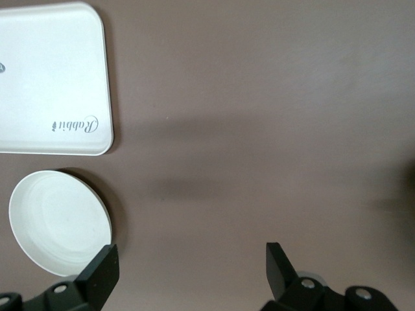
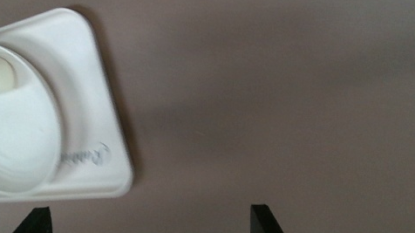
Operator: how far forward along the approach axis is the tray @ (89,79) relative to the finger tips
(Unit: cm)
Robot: 21.7
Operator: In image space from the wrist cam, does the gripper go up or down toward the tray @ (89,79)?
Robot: up
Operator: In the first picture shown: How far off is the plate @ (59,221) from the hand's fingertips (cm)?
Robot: 39.0
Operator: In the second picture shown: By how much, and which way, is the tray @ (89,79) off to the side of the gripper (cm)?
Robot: left by 8.1
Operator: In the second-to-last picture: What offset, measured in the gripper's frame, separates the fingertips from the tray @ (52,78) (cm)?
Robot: left by 23.0, up by 15.5, forward by 24.4
